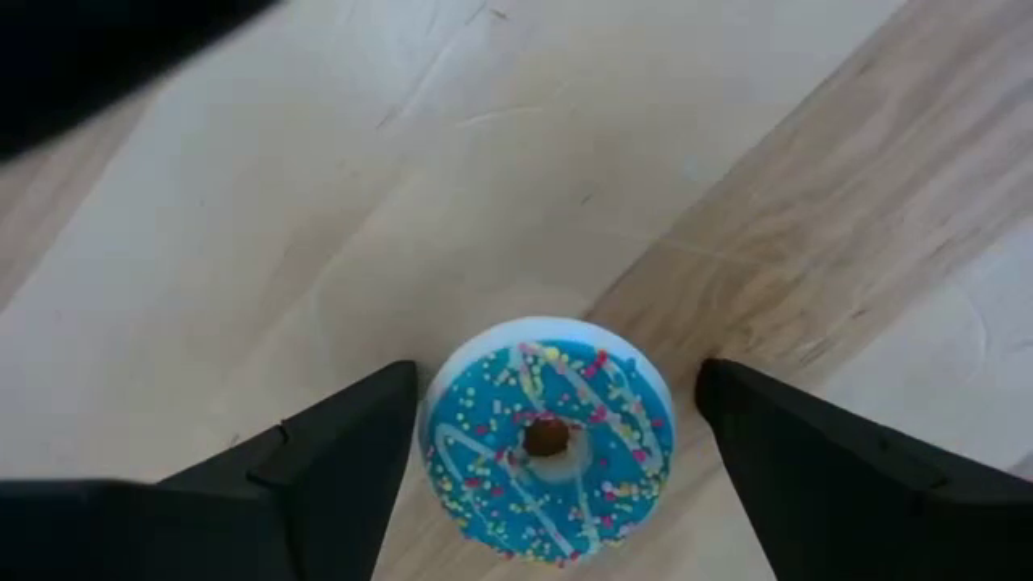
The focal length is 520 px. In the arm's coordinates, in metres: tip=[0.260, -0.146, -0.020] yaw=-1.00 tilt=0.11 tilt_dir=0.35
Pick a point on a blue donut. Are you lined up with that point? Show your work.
Blue donut: pixel (546, 436)
Where the gripper would land: (568, 388)
Gap right in the image ≈ -0.006 m
Gap up in the image ≈ -0.001 m
Image right, in the arm's axes = (cos(yaw), sin(yaw)) = (cos(-1.00), sin(-1.00)) = (0.540, -0.841)
Image up, in the arm's axes = (-sin(yaw), cos(yaw)) = (0.841, 0.540)
Move = gap right · image right + gap up · image up = -0.006 · (0.540, -0.841) + (-0.001) · (0.841, 0.540) = (-0.004, 0.005) m
Goal = tip + move = (0.260, -0.146) + (-0.004, 0.005) = (0.256, -0.141) m
Length of the move = √((-0.004)² + 0.005²) = 0.006 m
Lined up (within 0.02 m)? 0.006 < 0.02, so yes
